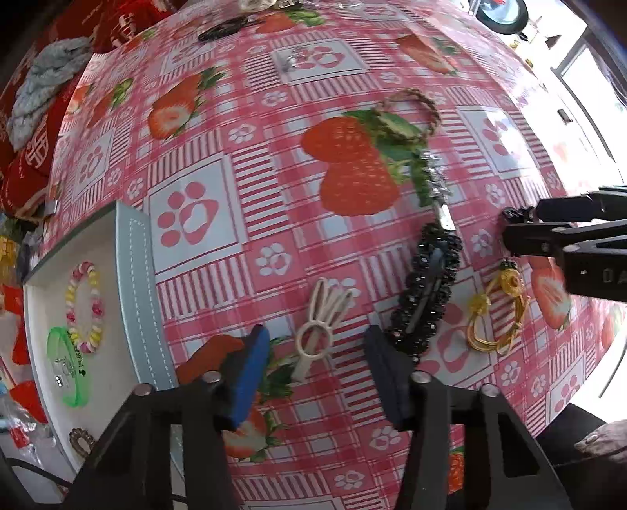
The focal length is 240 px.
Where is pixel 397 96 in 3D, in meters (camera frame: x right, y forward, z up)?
(0.063, 0.144, 0.132)

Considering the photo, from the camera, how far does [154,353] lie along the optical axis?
0.110 m

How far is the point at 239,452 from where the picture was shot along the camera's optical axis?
0.388ft

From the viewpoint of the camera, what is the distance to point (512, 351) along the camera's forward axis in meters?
0.118

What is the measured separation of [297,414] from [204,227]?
12.5 cm

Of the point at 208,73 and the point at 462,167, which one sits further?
the point at 208,73

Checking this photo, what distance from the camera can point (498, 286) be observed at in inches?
4.90

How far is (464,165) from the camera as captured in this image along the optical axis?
0.136 meters

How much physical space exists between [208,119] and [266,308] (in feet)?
0.493

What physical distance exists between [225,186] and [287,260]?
6.3cm

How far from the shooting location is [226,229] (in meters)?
0.136

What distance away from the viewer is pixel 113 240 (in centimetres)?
13.3

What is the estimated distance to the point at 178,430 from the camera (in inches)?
4.37

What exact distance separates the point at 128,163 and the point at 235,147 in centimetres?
11.2

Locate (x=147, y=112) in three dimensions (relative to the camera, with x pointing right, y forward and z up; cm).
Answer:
(-16.7, 15.8, 15.4)

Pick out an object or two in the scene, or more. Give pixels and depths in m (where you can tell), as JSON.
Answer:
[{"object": "braided band", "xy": [408, 114]}, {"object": "star pin", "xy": [435, 184], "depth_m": 0.127}, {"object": "black barrette", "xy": [427, 290], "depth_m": 0.119}, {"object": "bead bracelet", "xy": [84, 306]}, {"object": "green band", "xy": [71, 369]}, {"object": "tray", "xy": [137, 298], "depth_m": 0.110}]

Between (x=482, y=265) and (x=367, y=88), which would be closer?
(x=482, y=265)

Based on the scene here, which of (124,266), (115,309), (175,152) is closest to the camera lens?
(124,266)
